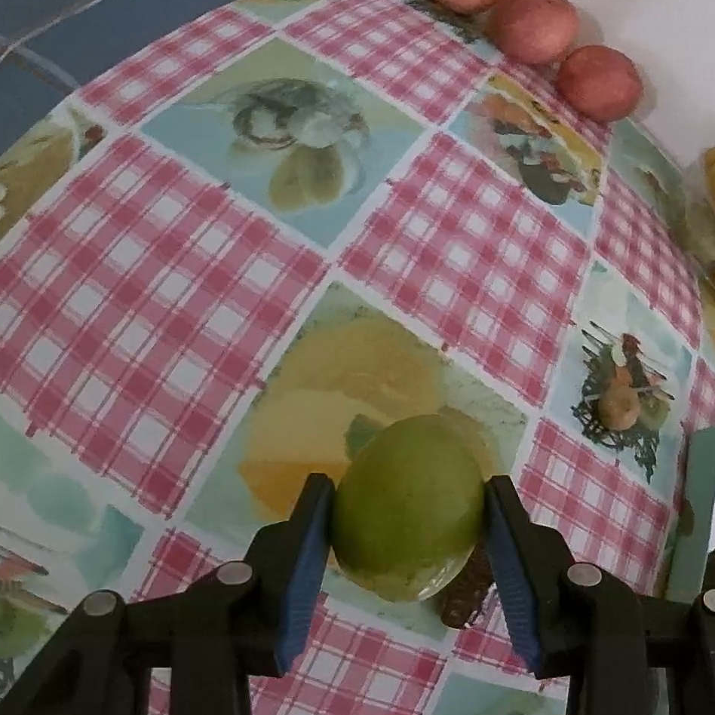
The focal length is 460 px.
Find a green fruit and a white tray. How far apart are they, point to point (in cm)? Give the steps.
Green fruit: pixel (407, 509), depth ~ 10.6 cm
White tray: pixel (701, 498), depth ~ 23.9 cm
Gap across the image ~ 19.3 cm
Depth gap = 23.9 - 10.6 = 13.3 cm
Total distance = sqrt(gap across the image**2 + depth gap**2) = sqrt(19.3**2 + 13.3**2) = 23.4 cm
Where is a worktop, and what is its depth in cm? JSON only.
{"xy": [109, 256], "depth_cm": 15.6}
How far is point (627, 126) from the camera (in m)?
0.40
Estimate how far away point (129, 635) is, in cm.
6.1
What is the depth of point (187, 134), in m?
0.19
